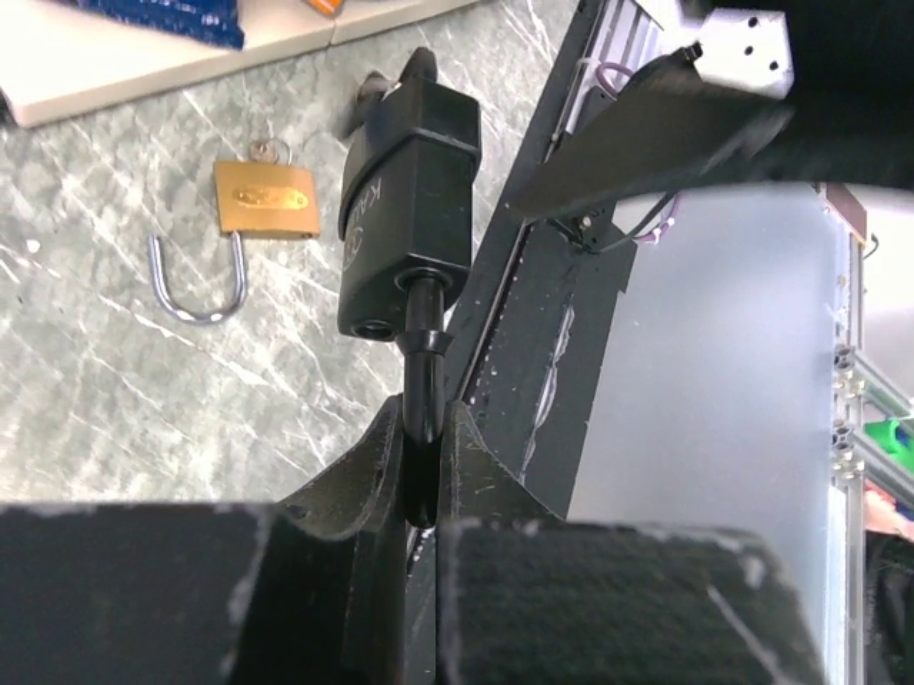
The width of the brass padlock located at 264,199 is 64 mm.
From the lens, the brass padlock located at 264,199 is about 378 mm away.
The longest measurement of the black padlock located at 414,157 is around 62 mm.
The black padlock located at 414,157 appears at a camera distance of 124 mm.
